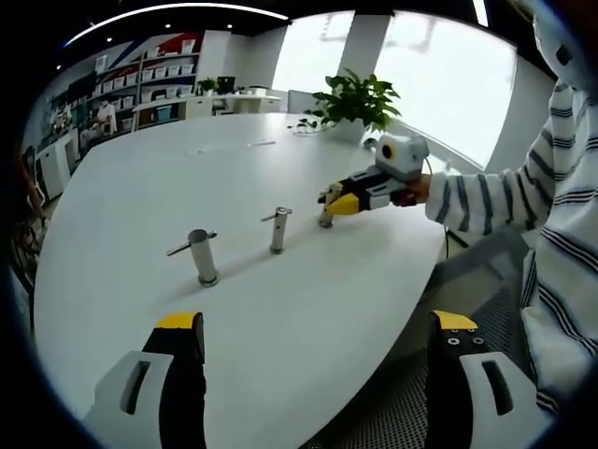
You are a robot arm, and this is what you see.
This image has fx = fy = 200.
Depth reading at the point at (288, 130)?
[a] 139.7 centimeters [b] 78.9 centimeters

b

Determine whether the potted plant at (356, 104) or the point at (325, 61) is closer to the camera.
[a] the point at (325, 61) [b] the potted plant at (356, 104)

b

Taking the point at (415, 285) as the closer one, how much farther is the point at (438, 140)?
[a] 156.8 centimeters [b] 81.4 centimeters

a

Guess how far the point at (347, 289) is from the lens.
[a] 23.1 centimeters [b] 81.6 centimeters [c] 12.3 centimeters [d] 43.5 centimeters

a

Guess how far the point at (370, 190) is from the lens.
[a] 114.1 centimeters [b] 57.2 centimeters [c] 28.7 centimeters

c

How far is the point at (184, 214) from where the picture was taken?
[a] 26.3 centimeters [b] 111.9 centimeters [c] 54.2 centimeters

a

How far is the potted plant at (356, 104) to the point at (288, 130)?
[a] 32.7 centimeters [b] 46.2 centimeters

a

